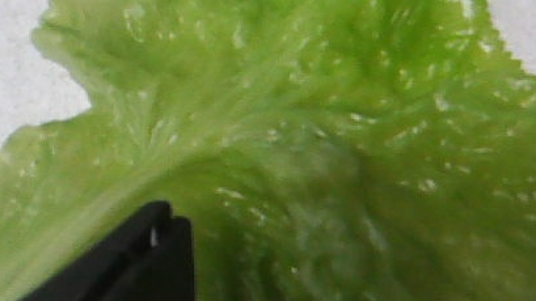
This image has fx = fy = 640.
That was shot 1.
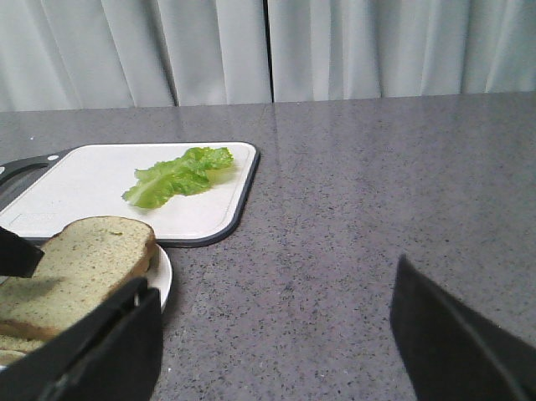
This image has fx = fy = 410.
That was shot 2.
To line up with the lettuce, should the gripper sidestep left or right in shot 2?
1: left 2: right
1
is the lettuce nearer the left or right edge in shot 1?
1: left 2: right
2
